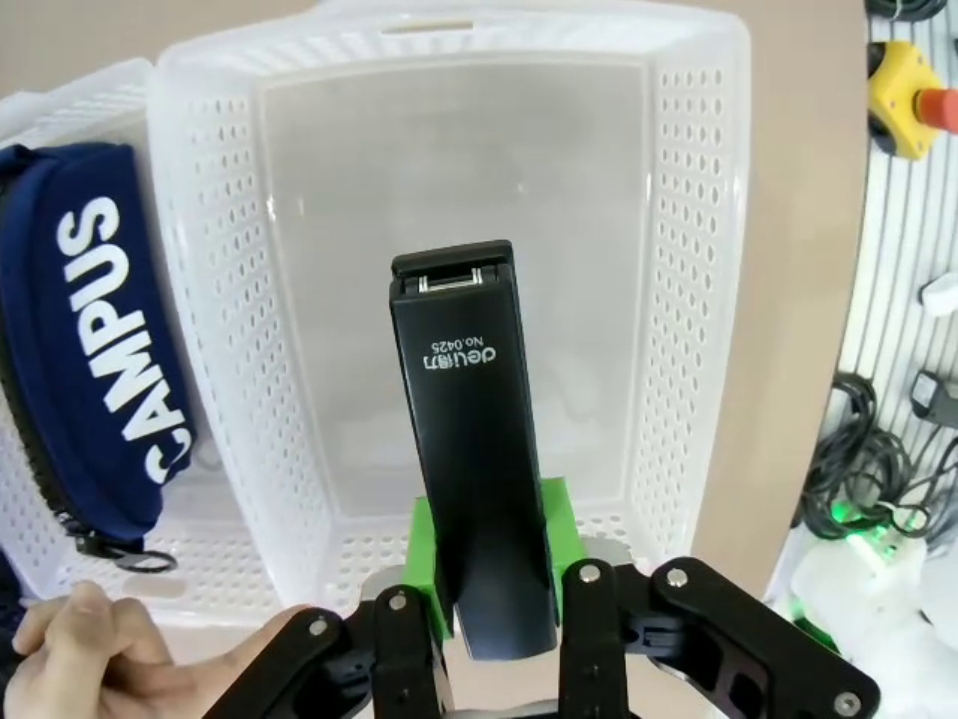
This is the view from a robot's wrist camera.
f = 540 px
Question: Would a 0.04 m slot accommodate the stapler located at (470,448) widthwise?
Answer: Yes

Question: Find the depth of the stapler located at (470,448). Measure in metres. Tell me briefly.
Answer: In this image, the depth of the stapler located at (470,448) is roughly 0.122 m.

